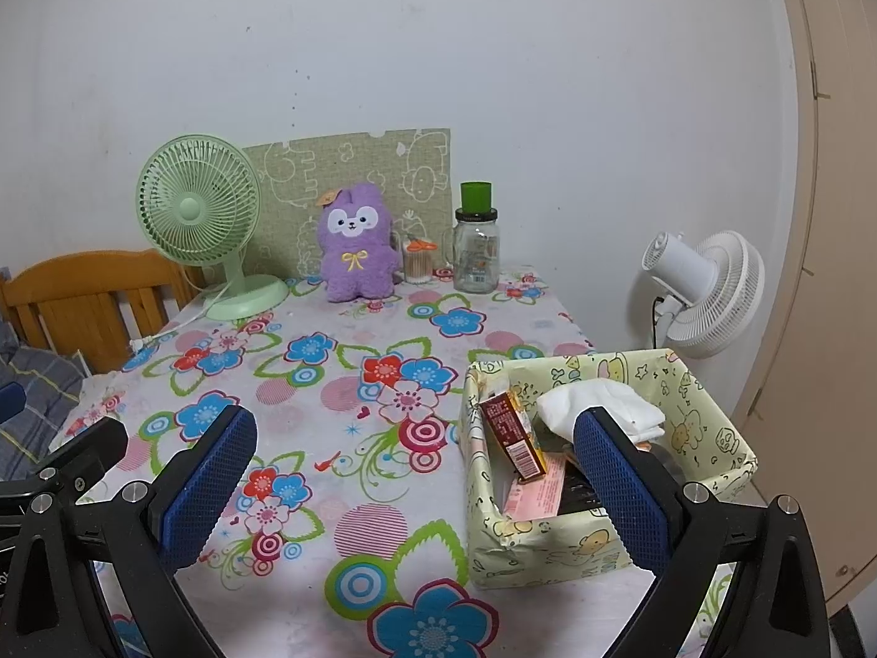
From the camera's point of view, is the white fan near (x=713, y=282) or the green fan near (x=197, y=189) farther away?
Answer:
white fan
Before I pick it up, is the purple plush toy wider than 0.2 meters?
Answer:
No.
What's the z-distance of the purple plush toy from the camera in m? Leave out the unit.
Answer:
0.646
